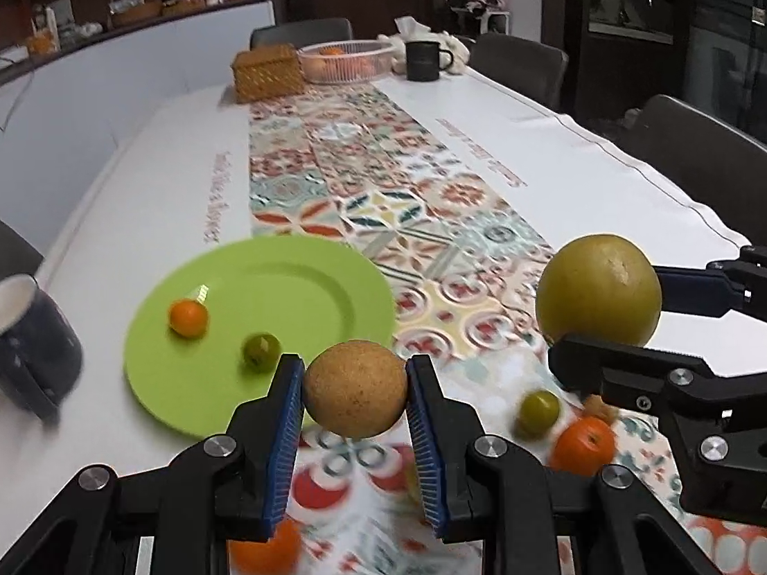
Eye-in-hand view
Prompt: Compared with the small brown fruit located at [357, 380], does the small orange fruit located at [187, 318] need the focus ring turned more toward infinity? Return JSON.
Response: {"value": "yes"}

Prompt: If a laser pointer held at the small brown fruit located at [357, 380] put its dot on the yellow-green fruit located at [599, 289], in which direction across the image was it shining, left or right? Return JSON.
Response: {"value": "right"}

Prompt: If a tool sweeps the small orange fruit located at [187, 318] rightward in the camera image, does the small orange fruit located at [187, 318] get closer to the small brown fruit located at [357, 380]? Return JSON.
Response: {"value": "yes"}

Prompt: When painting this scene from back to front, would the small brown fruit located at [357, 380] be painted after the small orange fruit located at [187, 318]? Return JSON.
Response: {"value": "yes"}

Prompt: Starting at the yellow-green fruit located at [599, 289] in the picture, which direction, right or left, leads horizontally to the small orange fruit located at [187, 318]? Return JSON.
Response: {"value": "left"}

